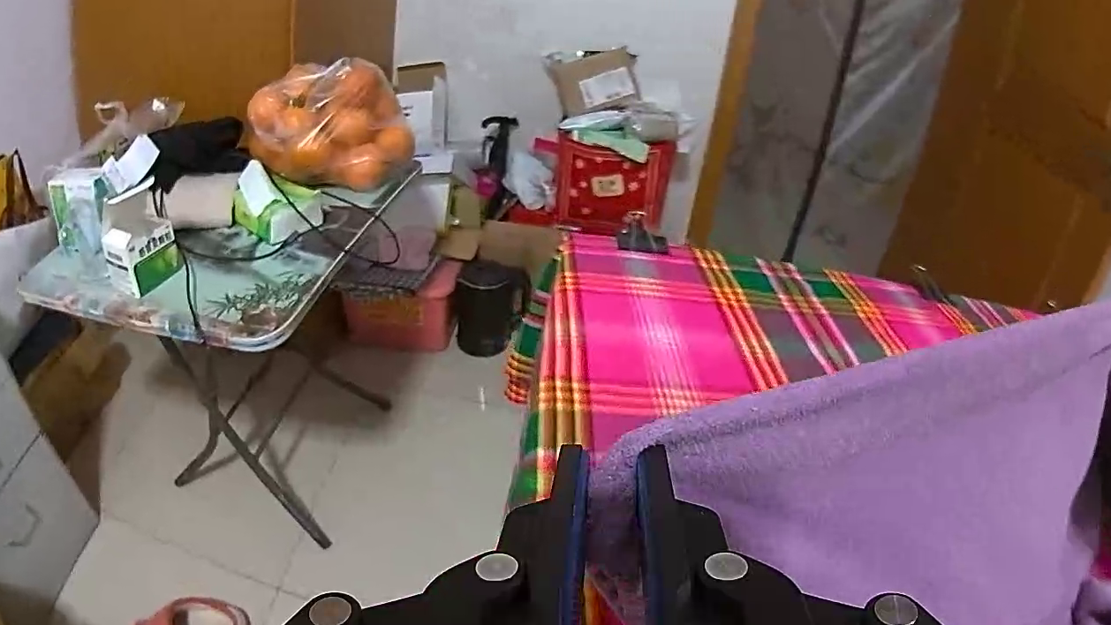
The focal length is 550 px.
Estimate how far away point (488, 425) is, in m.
1.22
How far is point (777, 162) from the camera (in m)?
1.82
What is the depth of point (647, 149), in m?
1.27
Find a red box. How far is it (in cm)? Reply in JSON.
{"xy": [599, 184], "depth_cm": 132.1}
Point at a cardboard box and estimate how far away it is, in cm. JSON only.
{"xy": [599, 80], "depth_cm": 130.4}
